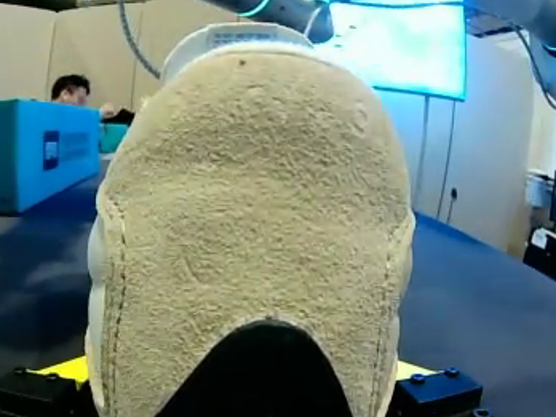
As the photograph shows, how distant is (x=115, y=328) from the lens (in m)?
0.059

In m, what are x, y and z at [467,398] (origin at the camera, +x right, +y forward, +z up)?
(0.054, 0.071, -0.050)

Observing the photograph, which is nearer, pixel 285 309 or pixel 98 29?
pixel 285 309

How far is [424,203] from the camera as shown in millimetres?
2360

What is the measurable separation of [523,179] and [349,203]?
309.9cm

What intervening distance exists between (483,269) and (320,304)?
0.355 metres

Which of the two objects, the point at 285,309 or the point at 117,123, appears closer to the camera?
the point at 285,309

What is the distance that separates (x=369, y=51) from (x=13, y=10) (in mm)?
2564

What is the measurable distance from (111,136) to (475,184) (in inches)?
100.98

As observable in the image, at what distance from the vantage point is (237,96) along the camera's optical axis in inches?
2.53

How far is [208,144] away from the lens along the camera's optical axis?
6.4cm

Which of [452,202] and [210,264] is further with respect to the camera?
[452,202]

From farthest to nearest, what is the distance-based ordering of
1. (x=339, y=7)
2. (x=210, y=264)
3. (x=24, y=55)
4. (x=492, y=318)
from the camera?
(x=24, y=55), (x=339, y=7), (x=492, y=318), (x=210, y=264)

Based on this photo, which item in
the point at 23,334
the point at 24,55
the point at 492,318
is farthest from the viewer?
the point at 24,55

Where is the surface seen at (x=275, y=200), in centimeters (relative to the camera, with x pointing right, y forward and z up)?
(0.0, 6.8, 0.2)

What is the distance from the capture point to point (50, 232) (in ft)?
0.933

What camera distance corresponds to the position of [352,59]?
1656 millimetres

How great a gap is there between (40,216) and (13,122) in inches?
4.64

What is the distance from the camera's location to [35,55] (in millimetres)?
2012

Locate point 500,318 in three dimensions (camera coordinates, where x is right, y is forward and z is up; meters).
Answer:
(0.183, 0.220, -0.084)

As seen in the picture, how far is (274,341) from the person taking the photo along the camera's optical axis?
0.195 ft

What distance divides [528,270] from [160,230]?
45.6 centimetres

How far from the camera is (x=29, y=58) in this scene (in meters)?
1.959
